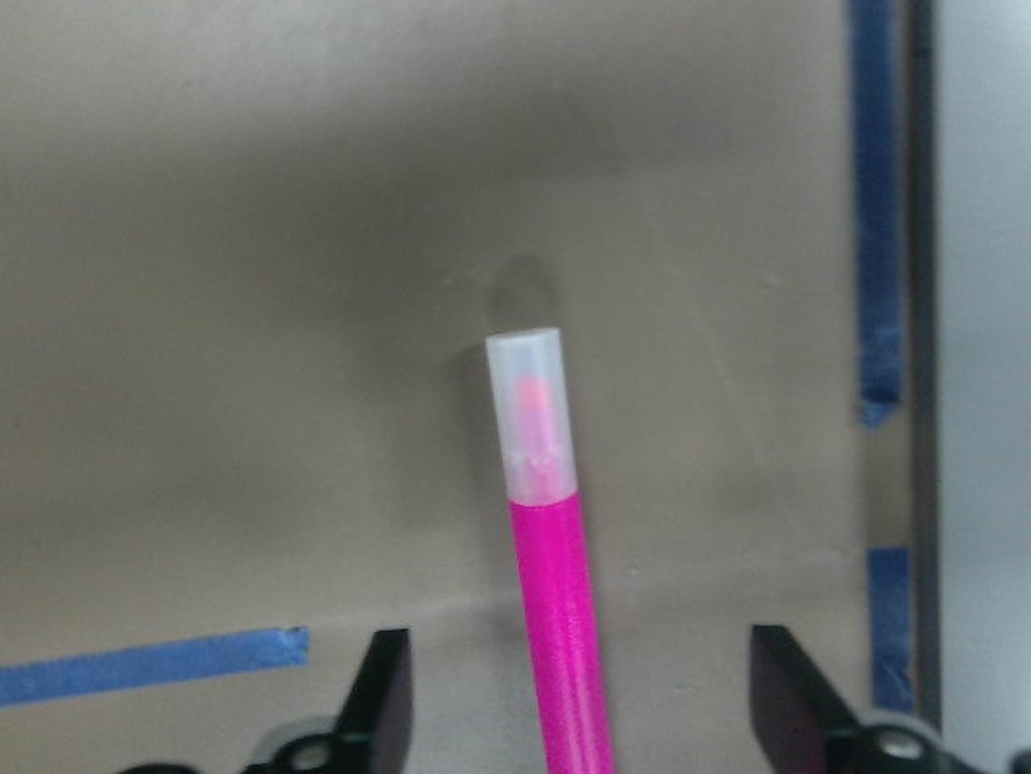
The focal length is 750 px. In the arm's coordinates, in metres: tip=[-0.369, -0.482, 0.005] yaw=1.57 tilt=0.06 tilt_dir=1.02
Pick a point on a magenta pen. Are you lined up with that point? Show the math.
Magenta pen: at (527, 379)
Spot straight below the gripper: (576, 651)
Error right in the image ≈ -0.009 m
Error up in the image ≈ 0.060 m
Image right, in the arm's axes = (cos(yaw), sin(yaw)) = (cos(1.57), sin(1.57)) = (0.001, 1.000)
Image up, in the arm's axes = (-sin(yaw), cos(yaw)) = (-1.000, 0.001)
Move = error right · image right + error up · image up = -0.009 · (0.001, 1.000) + 0.060 · (-1.000, 0.001) = (-0.060, -0.009) m
Goal = tip + move = (-0.369, -0.482) + (-0.060, -0.009) = (-0.429, -0.491) m
Length of the move = √((-0.060)² + (-0.009)²) = 0.061 m
Lined up (within 0.02 m)? 0.061 ≥ 0.02, so no
